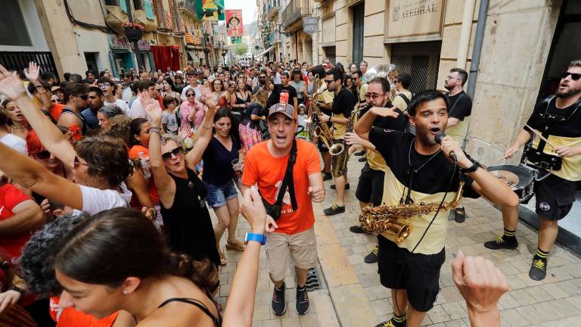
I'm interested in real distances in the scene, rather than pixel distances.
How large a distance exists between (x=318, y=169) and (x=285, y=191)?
0.36 meters

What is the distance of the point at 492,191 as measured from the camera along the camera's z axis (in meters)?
1.70

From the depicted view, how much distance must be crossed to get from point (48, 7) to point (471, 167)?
46.1ft

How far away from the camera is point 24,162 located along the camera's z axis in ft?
5.22

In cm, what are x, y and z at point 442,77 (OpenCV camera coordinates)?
(328, -185, 596)

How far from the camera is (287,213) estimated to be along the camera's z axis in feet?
8.50

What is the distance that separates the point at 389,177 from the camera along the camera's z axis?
2324mm

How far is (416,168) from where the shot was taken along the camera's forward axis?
80.2 inches

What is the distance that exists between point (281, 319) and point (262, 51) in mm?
80084

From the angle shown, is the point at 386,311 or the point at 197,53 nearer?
the point at 386,311

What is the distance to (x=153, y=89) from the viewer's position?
20.5 ft

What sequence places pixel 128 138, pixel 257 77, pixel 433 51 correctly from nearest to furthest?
pixel 128 138
pixel 433 51
pixel 257 77

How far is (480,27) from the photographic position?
474 centimetres

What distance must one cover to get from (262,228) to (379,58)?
890 cm

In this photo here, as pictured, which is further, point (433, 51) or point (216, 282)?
point (433, 51)

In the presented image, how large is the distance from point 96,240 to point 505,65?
5682mm

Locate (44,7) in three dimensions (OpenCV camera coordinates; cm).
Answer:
(-868, -551, 975)

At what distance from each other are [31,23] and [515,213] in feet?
48.3

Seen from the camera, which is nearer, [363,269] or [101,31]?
[363,269]

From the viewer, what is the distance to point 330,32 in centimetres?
1445

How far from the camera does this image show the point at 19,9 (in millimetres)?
9516

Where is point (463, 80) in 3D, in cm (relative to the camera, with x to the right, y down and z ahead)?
(258, -123, 412)

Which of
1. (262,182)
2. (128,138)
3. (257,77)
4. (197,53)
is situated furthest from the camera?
(197,53)
